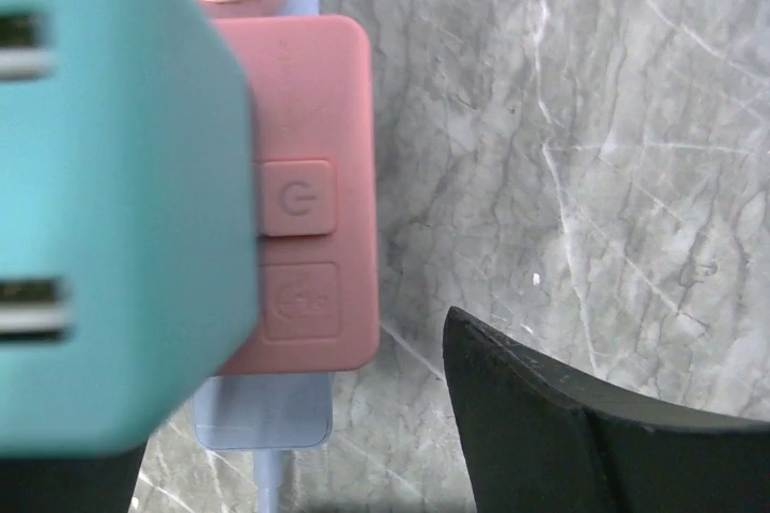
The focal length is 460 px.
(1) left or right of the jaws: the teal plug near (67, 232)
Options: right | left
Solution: left
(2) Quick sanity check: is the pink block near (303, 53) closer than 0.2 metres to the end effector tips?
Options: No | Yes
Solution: Yes
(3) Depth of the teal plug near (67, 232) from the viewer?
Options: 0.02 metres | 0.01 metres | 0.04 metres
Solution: 0.04 metres
